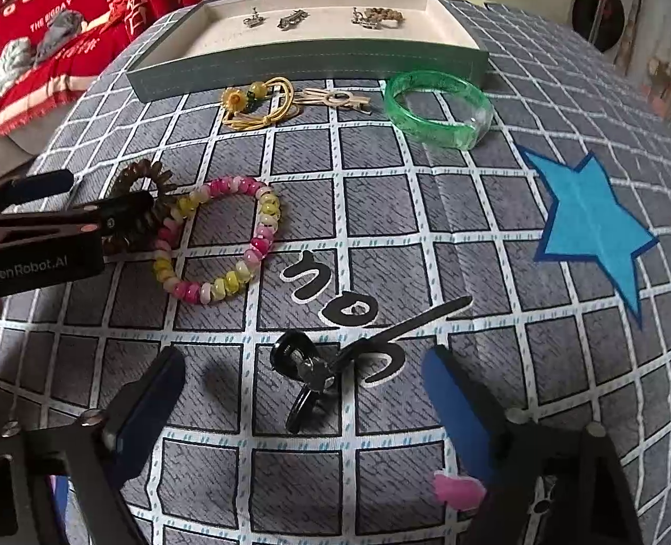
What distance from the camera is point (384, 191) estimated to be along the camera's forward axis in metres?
0.160

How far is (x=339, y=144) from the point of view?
0.177 m

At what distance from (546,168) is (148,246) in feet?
0.796

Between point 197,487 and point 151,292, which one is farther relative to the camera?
point 151,292

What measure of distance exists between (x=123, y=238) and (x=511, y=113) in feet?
0.885

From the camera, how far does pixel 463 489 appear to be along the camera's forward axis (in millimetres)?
95

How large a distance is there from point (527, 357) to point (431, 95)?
0.183m

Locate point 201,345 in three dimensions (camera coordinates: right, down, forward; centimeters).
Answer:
(-5.6, 3.1, 12.6)

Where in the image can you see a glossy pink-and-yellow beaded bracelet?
[222, 241]

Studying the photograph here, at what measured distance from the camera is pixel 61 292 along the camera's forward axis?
138 millimetres

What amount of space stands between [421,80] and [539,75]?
158 mm

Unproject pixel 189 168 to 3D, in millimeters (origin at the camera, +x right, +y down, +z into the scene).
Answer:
(-88, -63, 174)

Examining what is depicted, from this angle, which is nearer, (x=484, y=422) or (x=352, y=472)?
(x=484, y=422)

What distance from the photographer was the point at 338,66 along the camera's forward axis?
0.655ft

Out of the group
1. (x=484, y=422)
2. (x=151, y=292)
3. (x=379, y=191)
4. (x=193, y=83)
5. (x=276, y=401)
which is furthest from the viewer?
(x=193, y=83)

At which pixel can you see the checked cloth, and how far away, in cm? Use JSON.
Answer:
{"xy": [469, 220], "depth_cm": 15.1}

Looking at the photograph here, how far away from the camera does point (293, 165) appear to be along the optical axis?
170 millimetres

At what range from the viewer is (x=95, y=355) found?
0.122 metres

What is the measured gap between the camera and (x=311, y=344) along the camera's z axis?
113mm
